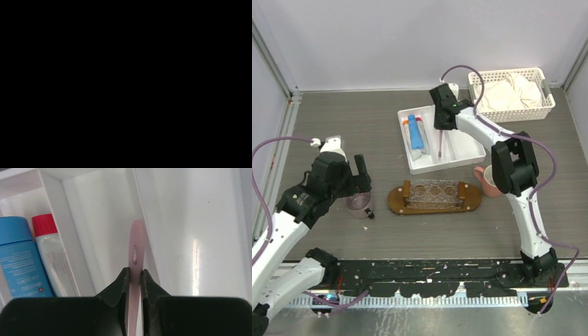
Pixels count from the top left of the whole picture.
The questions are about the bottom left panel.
How far is the red cap at x=44, y=224 from me, looking through this camera?
[A] 7.9cm
[B] 14.4cm
[B] 14.4cm
What does the red cap at x=44, y=224 measure across?
[A] 9.0cm
[B] 2.0cm
[C] 4.2cm
[D] 0.9cm
[B] 2.0cm
Find the depth of the pink toothbrush at x=135, y=250.
[A] 13.8cm
[B] 8.8cm
[C] 33.8cm
[D] 21.6cm
[A] 13.8cm
